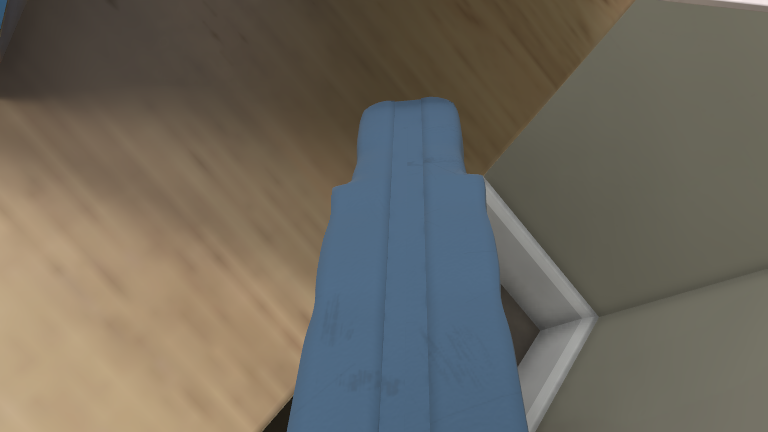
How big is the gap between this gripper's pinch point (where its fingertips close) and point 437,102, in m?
0.012

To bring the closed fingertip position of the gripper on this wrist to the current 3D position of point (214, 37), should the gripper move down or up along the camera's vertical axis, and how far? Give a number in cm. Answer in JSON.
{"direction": "up", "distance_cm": 3.9}

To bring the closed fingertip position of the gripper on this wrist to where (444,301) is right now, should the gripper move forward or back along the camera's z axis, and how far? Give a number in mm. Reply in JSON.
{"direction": "back", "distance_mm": 68}

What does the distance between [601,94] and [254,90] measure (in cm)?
67.3

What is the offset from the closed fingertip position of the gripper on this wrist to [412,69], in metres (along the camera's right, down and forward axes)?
(0.005, -0.038, 0.114)

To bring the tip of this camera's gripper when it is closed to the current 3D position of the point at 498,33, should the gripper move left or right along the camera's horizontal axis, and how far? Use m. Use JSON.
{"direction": "right", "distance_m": 0.044}

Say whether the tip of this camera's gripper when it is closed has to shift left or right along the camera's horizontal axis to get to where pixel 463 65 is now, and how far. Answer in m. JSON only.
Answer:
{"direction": "right", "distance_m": 0.026}

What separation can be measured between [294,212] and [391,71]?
7.6cm

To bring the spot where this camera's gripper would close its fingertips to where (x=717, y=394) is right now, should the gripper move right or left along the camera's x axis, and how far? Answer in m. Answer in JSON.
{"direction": "right", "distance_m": 0.327}

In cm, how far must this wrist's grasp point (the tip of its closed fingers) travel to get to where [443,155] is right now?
3.2

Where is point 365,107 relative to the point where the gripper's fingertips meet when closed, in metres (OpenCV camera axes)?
(-0.013, -0.020, 0.094)

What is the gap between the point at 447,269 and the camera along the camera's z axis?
10.5 cm

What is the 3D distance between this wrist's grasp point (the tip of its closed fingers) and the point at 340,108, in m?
0.092

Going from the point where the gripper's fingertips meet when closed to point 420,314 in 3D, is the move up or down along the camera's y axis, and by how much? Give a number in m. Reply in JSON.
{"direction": "down", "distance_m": 0.032}

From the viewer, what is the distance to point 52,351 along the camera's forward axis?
0.586 ft

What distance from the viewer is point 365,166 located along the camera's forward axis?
137mm

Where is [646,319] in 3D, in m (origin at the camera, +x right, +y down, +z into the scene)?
(0.342, 0.135, 0.945)

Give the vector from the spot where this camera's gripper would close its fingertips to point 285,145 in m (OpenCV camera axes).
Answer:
(-0.038, -0.004, 0.070)

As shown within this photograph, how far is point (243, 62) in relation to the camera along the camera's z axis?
0.782 ft

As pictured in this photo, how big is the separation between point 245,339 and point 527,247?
855 millimetres
